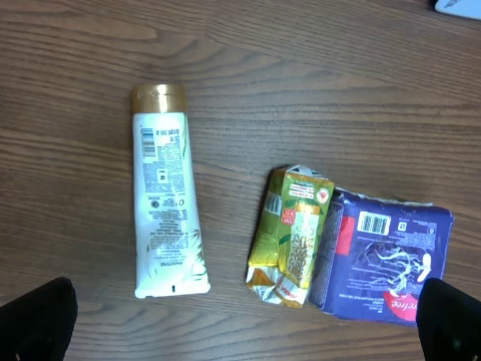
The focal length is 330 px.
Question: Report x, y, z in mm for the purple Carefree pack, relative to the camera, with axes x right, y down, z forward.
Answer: (141, 53, 316)

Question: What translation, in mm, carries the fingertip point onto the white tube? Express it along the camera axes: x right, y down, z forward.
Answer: (-68, 52, 229)

